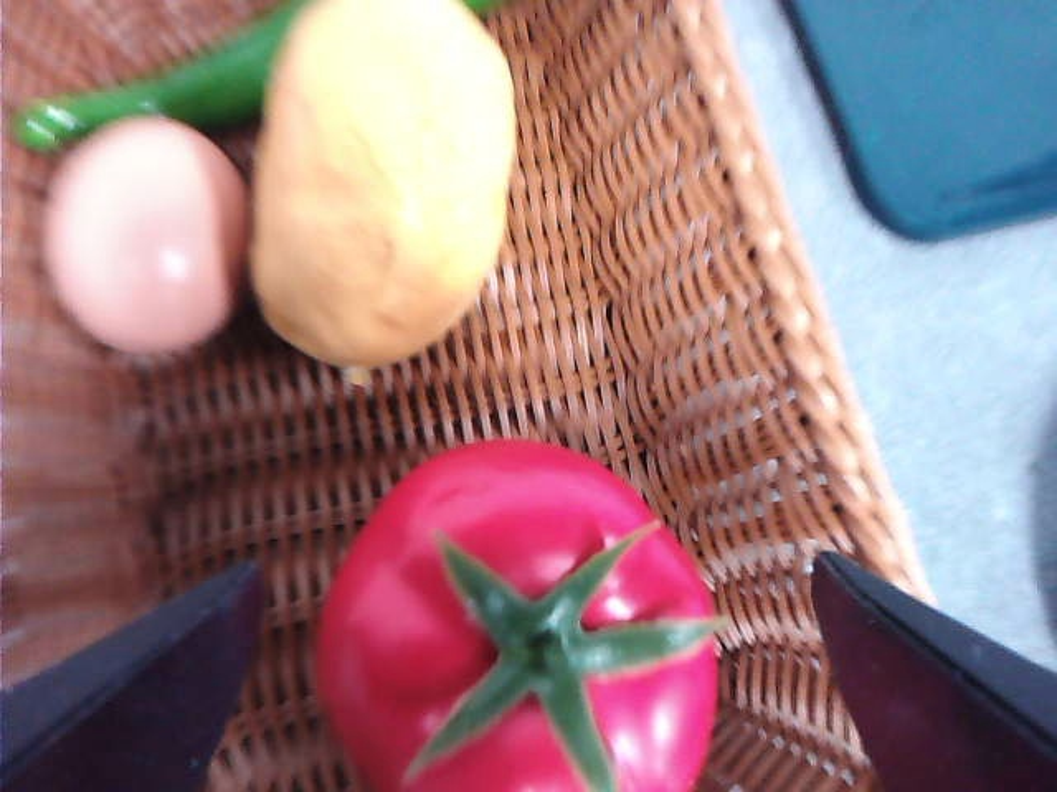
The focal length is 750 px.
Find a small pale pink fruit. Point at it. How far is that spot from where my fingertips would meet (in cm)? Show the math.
Where the fingertips would meet: at (547, 576), depth ≈ 12.3 cm
Small pale pink fruit: at (147, 231), depth ≈ 17.1 cm
Ahead = object depth − fingertip depth = 17.1 − 12.3 = 4.8 cm
Right of the fingertips ≈ -9.0 cm
Down from the fingertips ≈ -6.7 cm
Total distance = √(ahead² + right² + down²) = √(4.8² + (-9.0)² + (-6.7)²) = 12.2 cm
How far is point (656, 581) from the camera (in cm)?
13.7
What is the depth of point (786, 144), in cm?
26.2
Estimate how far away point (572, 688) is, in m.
0.128
